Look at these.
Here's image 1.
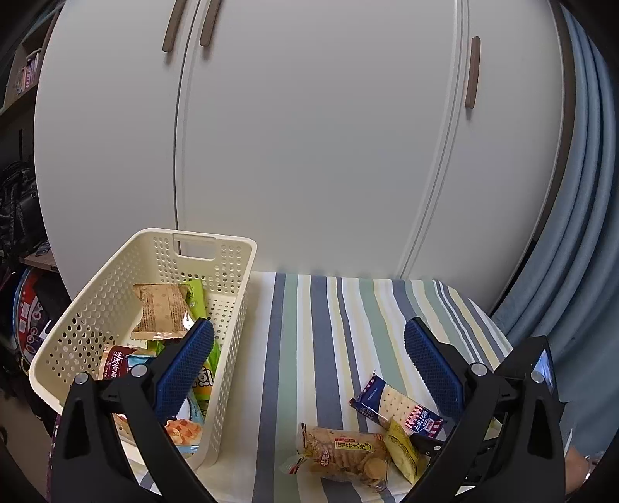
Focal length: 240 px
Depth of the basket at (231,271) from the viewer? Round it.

approximately 34 centimeters

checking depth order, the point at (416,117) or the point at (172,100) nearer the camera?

the point at (172,100)

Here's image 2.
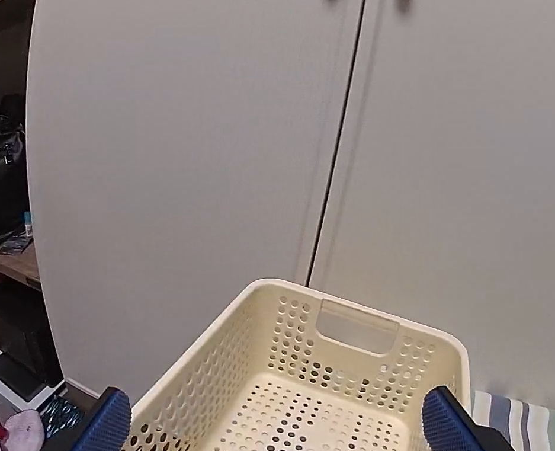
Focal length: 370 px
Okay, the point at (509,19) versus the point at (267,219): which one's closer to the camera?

the point at (509,19)

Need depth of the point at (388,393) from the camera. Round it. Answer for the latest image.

approximately 30 centimeters

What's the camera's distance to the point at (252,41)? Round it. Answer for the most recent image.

approximately 32 centimeters

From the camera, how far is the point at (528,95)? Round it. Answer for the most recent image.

approximately 26 centimeters

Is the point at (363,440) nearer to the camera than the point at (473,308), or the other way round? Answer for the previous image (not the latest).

the point at (363,440)

